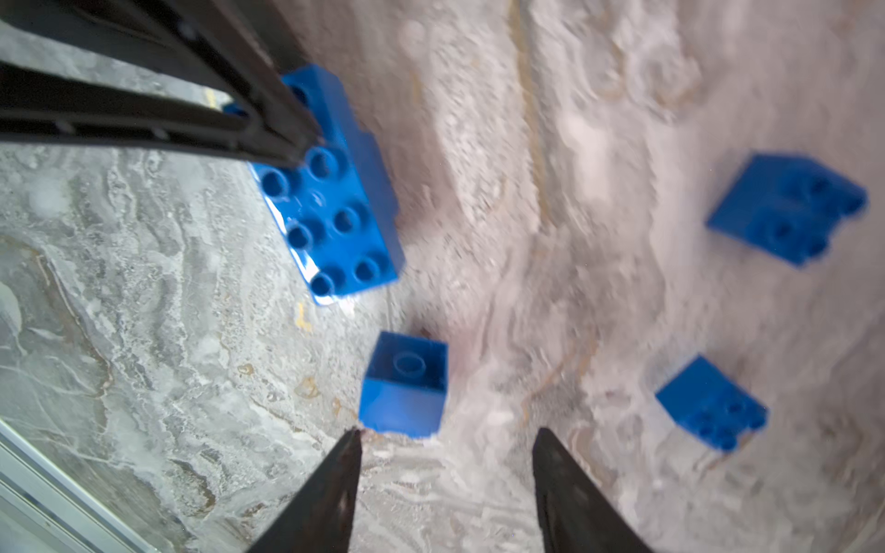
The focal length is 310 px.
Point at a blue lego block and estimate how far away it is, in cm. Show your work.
Position in the image: (407, 375)
Edges: (364, 378), (446, 393)
Size in the image = sqrt((446 - 364)^2 + (393 - 378)^2) = 83 px
Actual size: about 3.0 cm
Depth = focal length * actual size / size in the image = 310 * 3.0 / 83 = 11.2 cm
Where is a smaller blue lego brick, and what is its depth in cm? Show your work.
Position in the image: (708, 406)
Edges: (691, 433), (732, 383)
Size in the image = sqrt((732 - 691)^2 + (433 - 383)^2) = 65 px
Actual size: about 2.9 cm
Depth = focal length * actual size / size in the image = 310 * 2.9 / 65 = 13.8 cm
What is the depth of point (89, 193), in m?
0.138
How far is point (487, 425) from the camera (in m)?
0.182
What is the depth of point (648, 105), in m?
0.121
